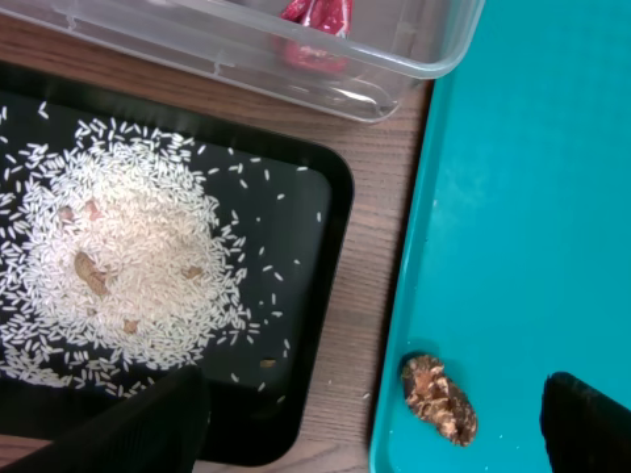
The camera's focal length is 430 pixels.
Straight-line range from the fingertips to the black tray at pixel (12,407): 27 cm.
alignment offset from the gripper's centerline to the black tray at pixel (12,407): 21 cm to the left, 12 cm down.
